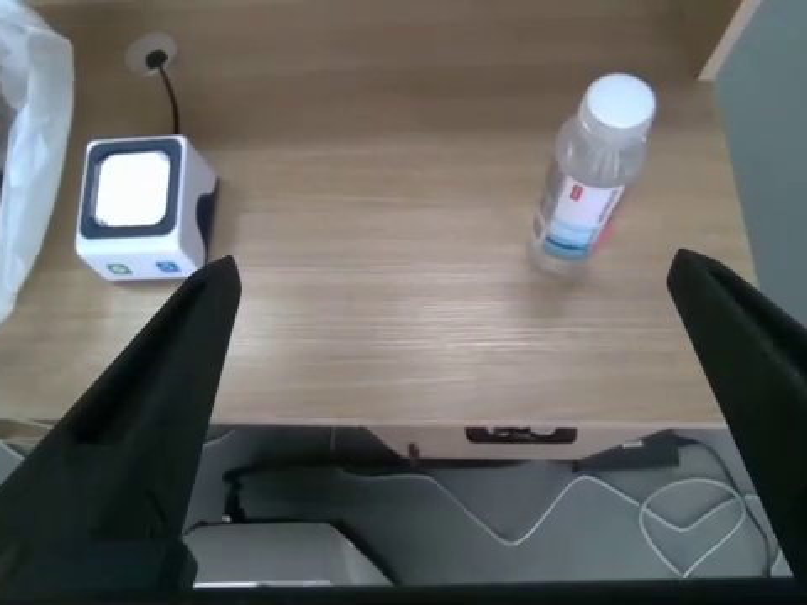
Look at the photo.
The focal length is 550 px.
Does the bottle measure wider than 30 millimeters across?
Yes
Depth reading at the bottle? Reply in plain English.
From the viewpoint of this photo, the bottle is 323 millimeters away.
